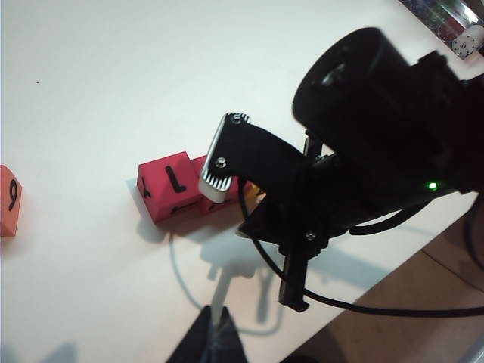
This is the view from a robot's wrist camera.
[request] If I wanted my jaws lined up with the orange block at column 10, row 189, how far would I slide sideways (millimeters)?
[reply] Left: 209 millimetres
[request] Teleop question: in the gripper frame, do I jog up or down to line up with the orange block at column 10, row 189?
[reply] Down
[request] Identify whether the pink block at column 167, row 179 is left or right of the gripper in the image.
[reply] Left
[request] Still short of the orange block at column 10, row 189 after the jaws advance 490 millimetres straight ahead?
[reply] No
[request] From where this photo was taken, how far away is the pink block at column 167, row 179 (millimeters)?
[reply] 322 millimetres
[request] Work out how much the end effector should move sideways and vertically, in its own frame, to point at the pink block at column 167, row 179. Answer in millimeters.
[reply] Left: 69 millimetres; down: 75 millimetres
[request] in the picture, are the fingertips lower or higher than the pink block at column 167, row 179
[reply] Lower
